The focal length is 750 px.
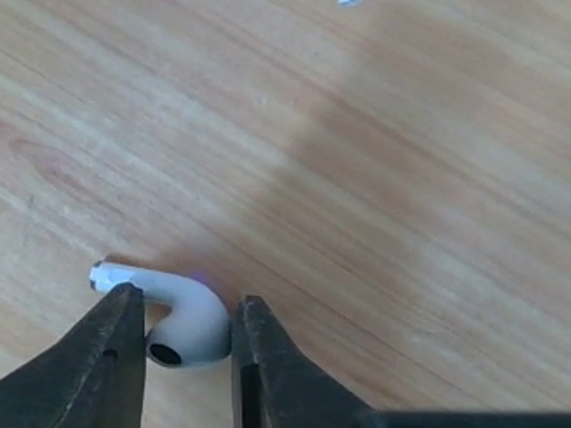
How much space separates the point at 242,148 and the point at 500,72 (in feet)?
0.160

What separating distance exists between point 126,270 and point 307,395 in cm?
7.1

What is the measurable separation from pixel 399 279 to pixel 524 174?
3.0 centimetres

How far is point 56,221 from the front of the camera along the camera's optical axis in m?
0.151

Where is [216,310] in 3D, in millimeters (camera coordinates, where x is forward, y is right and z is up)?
(147, -14, -19)

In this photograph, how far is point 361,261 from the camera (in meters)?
0.147

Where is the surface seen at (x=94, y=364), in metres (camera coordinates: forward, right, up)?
(0.100, -0.026, -0.020)

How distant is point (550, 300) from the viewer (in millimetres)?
146

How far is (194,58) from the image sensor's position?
0.141m

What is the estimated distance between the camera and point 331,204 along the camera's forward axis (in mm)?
145

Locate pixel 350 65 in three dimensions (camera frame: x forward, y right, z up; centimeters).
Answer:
(13.9, 1.2, 2.7)

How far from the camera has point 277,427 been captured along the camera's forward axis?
7.9cm

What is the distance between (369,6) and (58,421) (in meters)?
0.092

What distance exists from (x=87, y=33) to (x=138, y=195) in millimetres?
33

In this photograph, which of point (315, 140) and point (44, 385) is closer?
point (44, 385)

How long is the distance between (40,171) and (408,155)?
0.239 feet

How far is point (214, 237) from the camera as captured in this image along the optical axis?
0.488 ft

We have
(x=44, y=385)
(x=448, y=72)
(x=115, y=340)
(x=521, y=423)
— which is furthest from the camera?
(x=448, y=72)

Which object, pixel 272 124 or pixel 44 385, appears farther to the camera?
pixel 272 124

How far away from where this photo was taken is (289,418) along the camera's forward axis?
0.267 ft

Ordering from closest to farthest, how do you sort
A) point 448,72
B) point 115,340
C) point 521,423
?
point 521,423 → point 115,340 → point 448,72

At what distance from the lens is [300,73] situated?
140mm
